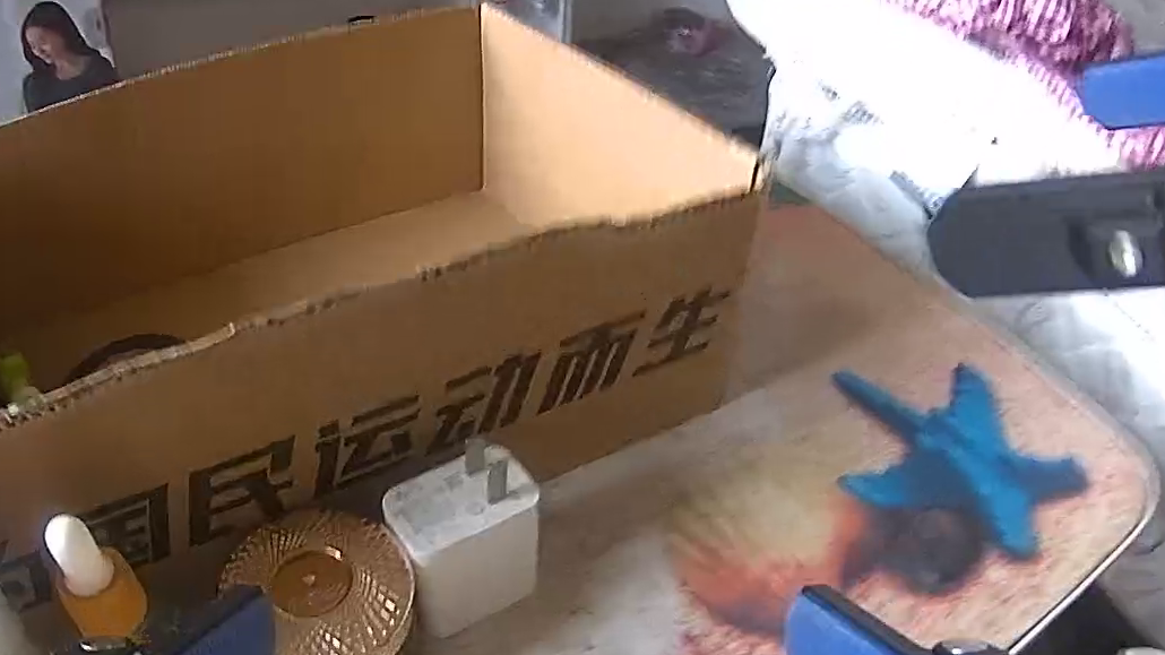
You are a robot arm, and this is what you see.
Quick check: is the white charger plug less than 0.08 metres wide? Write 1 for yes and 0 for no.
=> 1
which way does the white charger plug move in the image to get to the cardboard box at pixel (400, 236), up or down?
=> up
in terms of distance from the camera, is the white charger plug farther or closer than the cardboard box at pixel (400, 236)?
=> closer
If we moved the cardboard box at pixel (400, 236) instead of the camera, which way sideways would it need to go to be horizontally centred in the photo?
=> right
